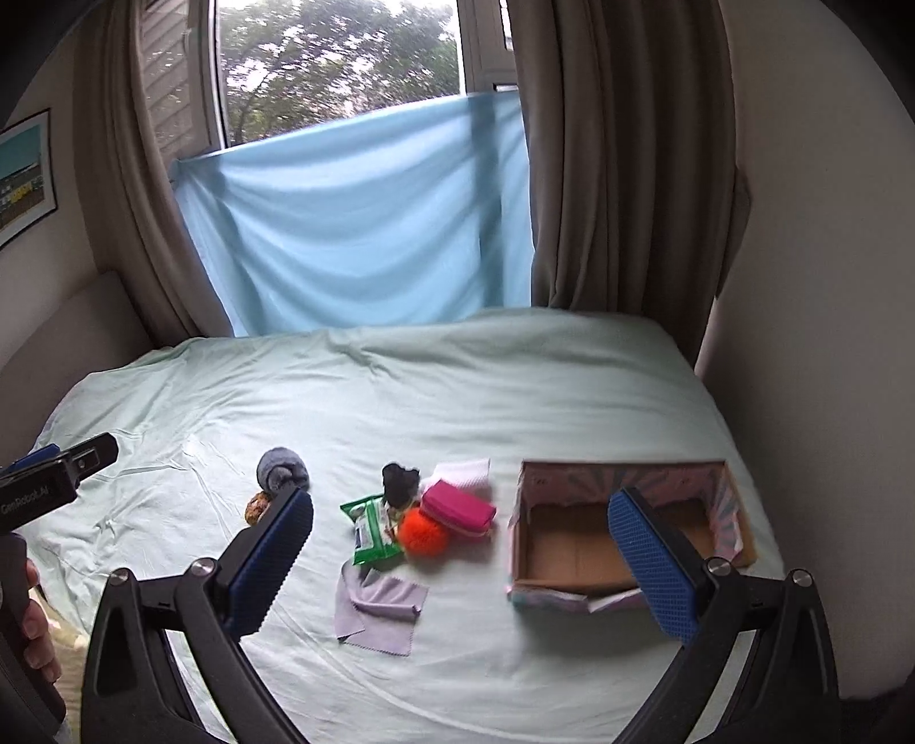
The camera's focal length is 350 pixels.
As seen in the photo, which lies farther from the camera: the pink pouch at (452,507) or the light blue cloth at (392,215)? The light blue cloth
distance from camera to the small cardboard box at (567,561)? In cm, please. About 41.1 centimeters
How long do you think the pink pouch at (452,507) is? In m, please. About 0.100 meters
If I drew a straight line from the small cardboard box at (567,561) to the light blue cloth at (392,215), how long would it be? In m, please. About 0.974 meters
